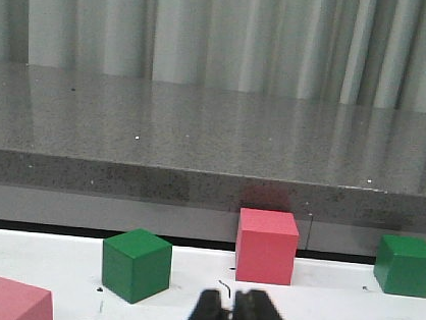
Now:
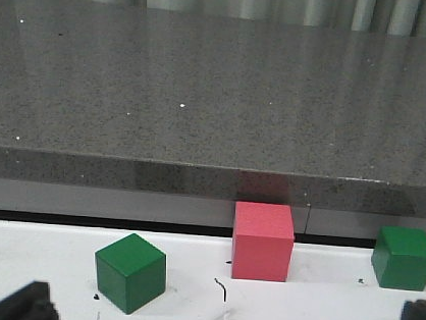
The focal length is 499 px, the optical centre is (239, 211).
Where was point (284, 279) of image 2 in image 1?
[289, 283]
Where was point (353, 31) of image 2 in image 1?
[341, 103]
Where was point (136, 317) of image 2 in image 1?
[139, 306]
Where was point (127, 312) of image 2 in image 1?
[131, 302]
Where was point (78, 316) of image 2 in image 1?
[81, 303]
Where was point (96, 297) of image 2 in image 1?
[99, 289]
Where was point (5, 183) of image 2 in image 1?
[15, 190]
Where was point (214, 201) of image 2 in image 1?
[218, 210]
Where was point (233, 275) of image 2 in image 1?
[237, 277]
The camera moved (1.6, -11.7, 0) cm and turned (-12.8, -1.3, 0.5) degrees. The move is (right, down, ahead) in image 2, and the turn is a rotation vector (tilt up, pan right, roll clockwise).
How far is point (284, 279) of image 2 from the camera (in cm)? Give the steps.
Same point in image 1: (289, 283)
Lens distortion: small
Corrected for the turn = (289, 283) rotated by (12.8, 1.3, -0.5) degrees = (300, 170)
Disparity in y = 170 − 279 = -109 px
Pixels from centre = 170 − 211 = -41 px
Depth = (focal length × move down − pixels from centre × move ahead) ÷ disparity = (499 × (-11.7) − (-41) × 0) ÷ (-109) = (-5838.3 − 0) ÷ (-109) = -5838.3 ÷ (-109) = 53.6 cm
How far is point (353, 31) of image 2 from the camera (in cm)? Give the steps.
Same point in image 1: (341, 103)
Lens distortion: small
Corrected for the turn = (341, 103) rotated by (12.8, 1.3, -0.5) degrees = (360, -24)
Disparity in y = -24 − 31 = -55 px
Pixels from centre = -24 − 211 = -235 px
Depth = (focal length × move down − pixels from centre × move ahead) ÷ disparity = (499 × (-11.7) − (-235) × 0) ÷ (-55) = (-5838.3 − 0) ÷ (-55) = -5838.3 ÷ (-55) = 106.2 cm
